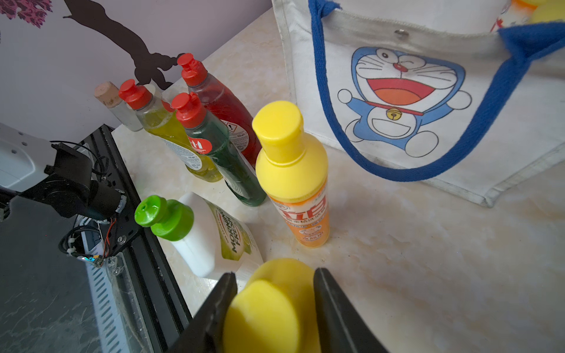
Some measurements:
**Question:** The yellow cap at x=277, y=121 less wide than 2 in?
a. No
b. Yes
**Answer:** b

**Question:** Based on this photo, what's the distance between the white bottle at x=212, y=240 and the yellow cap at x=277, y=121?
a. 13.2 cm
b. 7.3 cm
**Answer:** a

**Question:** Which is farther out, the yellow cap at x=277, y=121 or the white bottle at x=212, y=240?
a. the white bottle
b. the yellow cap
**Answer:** a

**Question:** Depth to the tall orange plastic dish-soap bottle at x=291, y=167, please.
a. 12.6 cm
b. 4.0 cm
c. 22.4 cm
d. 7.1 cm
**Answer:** a

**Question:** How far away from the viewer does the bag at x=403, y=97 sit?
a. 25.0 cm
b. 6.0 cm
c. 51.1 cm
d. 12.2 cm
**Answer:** a

